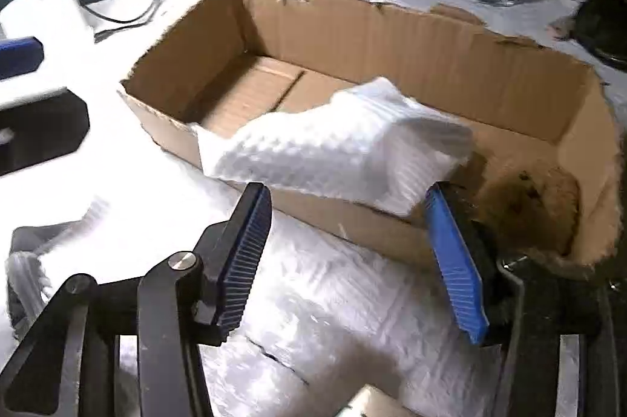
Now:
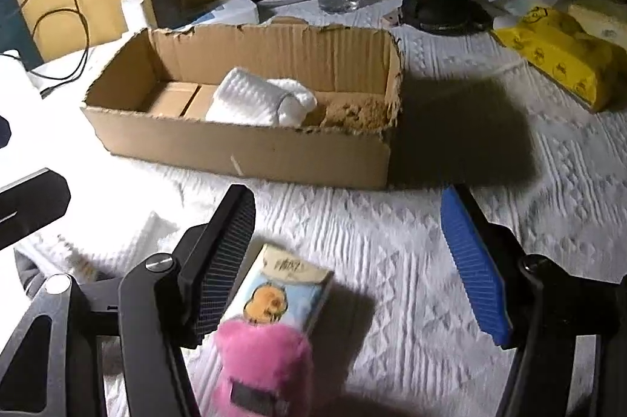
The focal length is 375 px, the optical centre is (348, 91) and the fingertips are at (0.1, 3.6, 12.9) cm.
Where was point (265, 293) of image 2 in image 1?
out of view
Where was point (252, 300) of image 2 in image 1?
out of view
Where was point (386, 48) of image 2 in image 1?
[583, 86]
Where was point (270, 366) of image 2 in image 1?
out of view
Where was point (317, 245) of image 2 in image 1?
[436, 372]
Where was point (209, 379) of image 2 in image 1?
out of view
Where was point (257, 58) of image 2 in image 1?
[397, 55]
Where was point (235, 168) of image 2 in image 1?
[338, 228]
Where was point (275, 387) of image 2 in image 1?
out of view
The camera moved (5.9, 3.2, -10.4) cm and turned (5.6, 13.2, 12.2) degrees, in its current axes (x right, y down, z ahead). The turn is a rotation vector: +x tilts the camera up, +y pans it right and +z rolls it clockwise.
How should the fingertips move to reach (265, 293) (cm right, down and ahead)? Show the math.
Match in image 1: out of view, so can't triangulate
Depth by eye ≈ 17.8 cm
Right of the camera ≈ -4.4 cm
Down from the camera ≈ 10.9 cm
From the fingertips = (right, down, depth) − fingertips = (-4.4, 10.9, 17.8) − (0.1, 3.6, 12.9) = (-4.5, 7.3, 4.9) cm
Between the fingers? no
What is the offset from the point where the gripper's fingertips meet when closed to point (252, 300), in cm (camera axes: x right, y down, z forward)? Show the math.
Match in image 1: out of view, so can't triangulate
Depth by eye ≈ 17.4 cm
Right of the camera ≈ -5.2 cm
Down from the camera ≈ 11.3 cm
From the fingertips = (right, down, depth) − fingertips = (-5.2, 11.3, 17.4) − (0.1, 3.6, 12.9) = (-5.3, 7.7, 4.5) cm
Between the fingers? no
